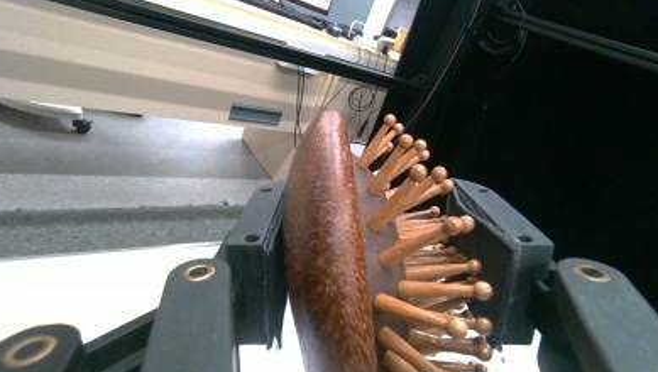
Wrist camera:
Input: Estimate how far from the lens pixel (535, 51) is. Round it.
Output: 4 ft.
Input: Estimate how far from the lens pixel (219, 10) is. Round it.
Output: 4 ft.
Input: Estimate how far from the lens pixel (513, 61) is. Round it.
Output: 4 ft.
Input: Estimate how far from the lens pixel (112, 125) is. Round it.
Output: 6 ft.
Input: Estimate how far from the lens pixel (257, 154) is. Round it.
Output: 6 ft.
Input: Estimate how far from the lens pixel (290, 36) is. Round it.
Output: 4 ft.
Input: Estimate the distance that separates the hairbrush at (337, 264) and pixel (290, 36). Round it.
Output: 4 ft.
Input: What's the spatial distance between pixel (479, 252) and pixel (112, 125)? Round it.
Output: 6 ft.
